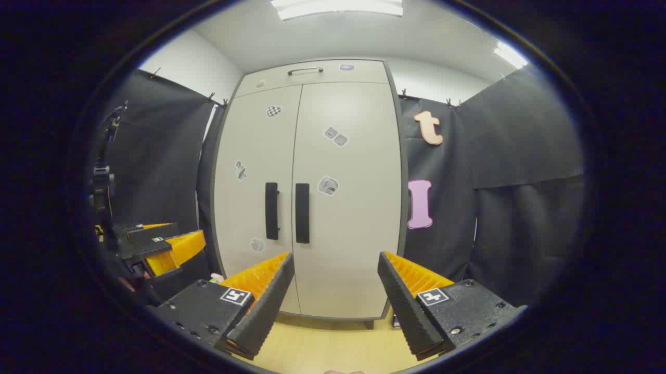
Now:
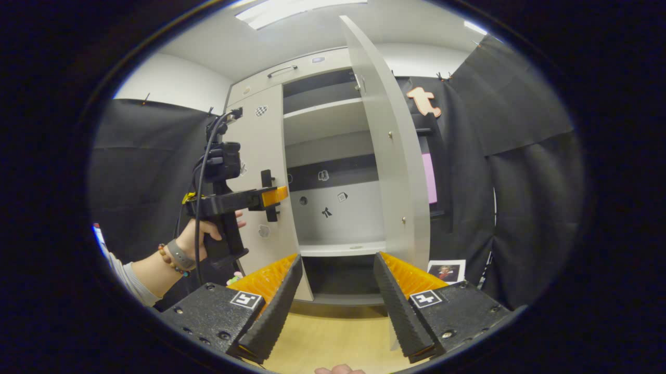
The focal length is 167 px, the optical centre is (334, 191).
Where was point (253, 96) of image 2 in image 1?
[266, 92]
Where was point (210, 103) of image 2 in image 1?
[216, 89]
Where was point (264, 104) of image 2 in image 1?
[278, 104]
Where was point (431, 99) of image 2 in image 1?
[435, 126]
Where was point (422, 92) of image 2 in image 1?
[429, 116]
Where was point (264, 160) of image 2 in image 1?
[270, 166]
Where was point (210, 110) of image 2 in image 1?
[211, 96]
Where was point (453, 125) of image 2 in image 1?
[451, 155]
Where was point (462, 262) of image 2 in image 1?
hidden
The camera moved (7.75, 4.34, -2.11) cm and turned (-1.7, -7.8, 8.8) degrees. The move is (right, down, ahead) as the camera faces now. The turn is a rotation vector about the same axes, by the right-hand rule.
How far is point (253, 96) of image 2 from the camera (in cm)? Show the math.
Same point in image 1: (266, 92)
Lens distortion: too large to triangulate
Estimated depth ≈ 43.9 cm
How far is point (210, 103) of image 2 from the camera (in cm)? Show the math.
Same point in image 1: (216, 89)
Lens distortion: too large to triangulate
Estimated depth ≈ 90.4 cm
